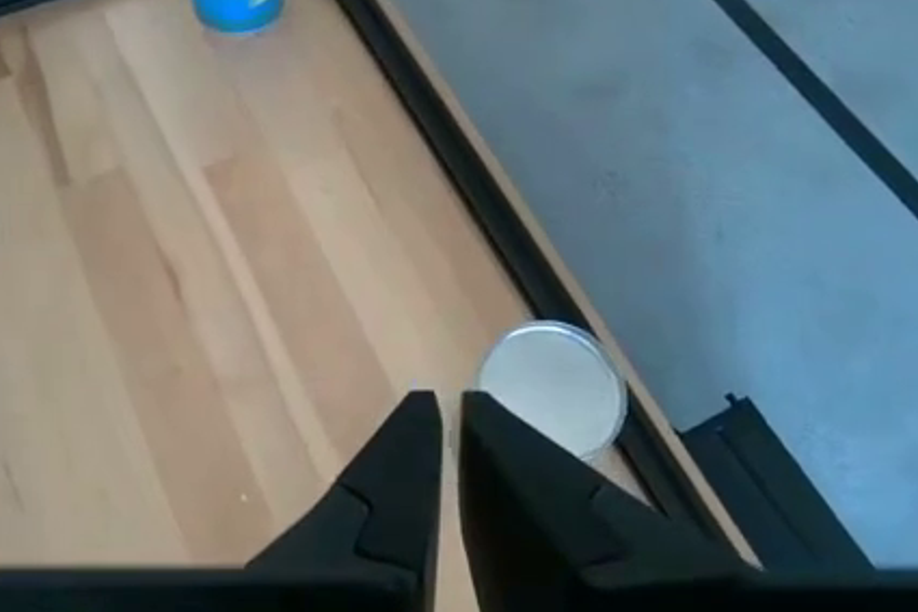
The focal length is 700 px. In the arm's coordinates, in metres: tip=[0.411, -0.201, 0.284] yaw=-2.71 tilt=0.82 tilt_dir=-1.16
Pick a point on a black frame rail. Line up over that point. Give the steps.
Black frame rail: at (517, 269)
Going straight down, the gripper lands at: (389, 596)
Error right in the image ≈ 0.080 m
Error up in the image ≈ 0.190 m
Image right, in the arm's axes = (cos(yaw), sin(yaw)) = (cos(-2.71), sin(-2.71)) = (-0.908, -0.418)
Image up, in the arm's axes = (-sin(yaw), cos(yaw)) = (0.418, -0.908)
Move = error right * image right + error up * image up = 0.080 * (-0.908, -0.418) + 0.190 * (0.418, -0.908) = (0.007, -0.206) m
Goal = tip + move = (0.411, -0.201) + (0.007, -0.206) = (0.418, -0.407) m
Distance to move = sqrt(0.007^2 + (-0.206)^2) = 0.206 m
Lined up to begin with (within 0.02 m)? 0.206 >= 0.02, so no
